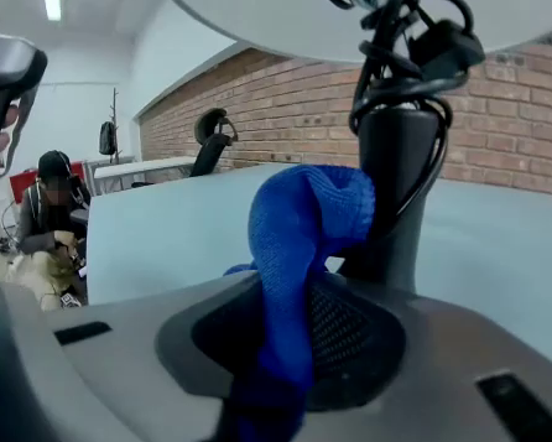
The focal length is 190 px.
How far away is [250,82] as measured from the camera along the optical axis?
2.999ft

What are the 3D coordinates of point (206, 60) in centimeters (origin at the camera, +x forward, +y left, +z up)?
(91.9, 49.1, 104.5)

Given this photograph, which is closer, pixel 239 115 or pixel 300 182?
pixel 300 182

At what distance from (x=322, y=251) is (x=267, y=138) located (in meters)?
0.995

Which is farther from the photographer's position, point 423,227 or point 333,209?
point 423,227

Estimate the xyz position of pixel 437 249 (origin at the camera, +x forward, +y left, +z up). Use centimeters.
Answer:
(20.8, -21.6, -4.9)

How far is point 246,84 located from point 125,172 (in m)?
0.947

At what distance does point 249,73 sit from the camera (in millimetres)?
899

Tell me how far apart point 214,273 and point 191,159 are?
4.985ft

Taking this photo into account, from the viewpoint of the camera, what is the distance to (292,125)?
847mm

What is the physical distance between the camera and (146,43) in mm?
1611

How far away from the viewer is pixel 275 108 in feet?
2.866

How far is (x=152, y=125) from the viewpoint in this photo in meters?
2.288

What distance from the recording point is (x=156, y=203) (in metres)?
0.437

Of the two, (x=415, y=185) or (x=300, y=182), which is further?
(x=300, y=182)

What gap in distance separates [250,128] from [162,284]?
1047 millimetres

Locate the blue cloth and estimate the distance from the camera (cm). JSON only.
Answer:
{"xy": [305, 224], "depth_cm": 9.9}

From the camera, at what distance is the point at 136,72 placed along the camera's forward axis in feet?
6.726
